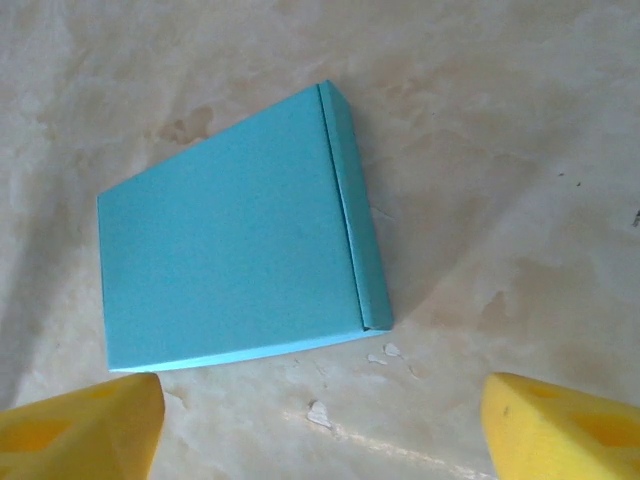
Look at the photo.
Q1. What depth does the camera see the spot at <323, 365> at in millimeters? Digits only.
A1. 219

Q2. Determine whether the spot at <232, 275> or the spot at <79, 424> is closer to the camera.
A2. spot at <79, 424>

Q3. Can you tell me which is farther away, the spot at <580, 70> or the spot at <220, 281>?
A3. spot at <220, 281>

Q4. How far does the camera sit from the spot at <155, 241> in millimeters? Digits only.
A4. 250

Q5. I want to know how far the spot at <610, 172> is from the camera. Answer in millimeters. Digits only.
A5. 163

